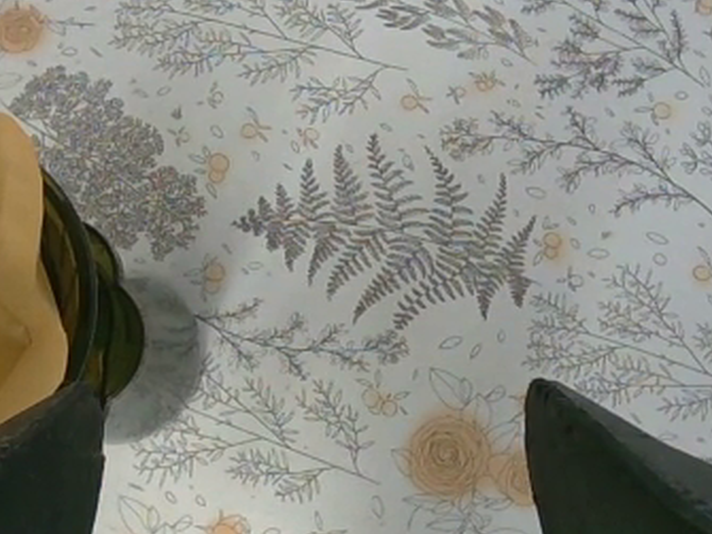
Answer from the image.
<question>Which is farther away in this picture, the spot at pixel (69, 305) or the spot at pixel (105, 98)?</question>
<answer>The spot at pixel (105, 98) is further.</answer>
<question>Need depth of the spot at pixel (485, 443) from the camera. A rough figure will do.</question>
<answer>I'd say 423 mm.</answer>
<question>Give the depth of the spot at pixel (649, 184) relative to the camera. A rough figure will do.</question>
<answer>It's about 449 mm away.</answer>
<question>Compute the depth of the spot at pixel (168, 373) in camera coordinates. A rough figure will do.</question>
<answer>Close to 430 mm.</answer>
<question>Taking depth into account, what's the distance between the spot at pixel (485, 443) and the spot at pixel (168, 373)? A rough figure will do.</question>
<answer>Just about 167 mm.</answer>
